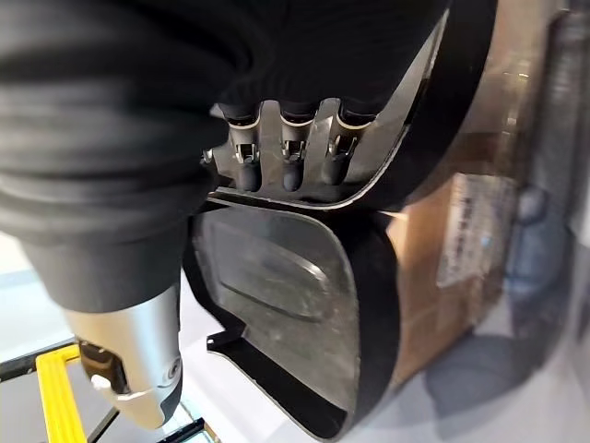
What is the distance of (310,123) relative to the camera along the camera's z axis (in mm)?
131

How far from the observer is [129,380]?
0.267 feet

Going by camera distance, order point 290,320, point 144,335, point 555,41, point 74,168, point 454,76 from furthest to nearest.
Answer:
point 290,320, point 555,41, point 454,76, point 144,335, point 74,168

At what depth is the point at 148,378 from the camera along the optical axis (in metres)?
0.083

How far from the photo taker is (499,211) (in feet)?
0.607

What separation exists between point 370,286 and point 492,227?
102 mm

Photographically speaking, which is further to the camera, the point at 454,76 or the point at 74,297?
the point at 454,76

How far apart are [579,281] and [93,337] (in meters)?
0.261

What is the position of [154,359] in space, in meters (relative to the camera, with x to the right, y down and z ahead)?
(-0.035, 0.034, 0.080)

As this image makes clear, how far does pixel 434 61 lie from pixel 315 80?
7.0 cm

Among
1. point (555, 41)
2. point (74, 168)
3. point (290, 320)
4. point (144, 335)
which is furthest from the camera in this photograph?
point (290, 320)

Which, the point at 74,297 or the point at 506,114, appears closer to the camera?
the point at 74,297

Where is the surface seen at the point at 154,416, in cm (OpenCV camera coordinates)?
(-4.1, 5.8, 9.4)

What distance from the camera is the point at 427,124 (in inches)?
4.78

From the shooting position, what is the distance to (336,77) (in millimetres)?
71

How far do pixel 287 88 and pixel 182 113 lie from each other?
33 millimetres

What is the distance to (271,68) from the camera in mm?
64

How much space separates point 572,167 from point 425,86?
0.138 meters

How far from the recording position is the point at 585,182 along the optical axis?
170mm

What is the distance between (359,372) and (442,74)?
0.148m

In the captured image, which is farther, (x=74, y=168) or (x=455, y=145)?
(x=455, y=145)

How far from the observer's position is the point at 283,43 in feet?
0.186

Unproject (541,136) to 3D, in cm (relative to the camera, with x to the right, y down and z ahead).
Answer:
(16.1, -6.2, 17.9)
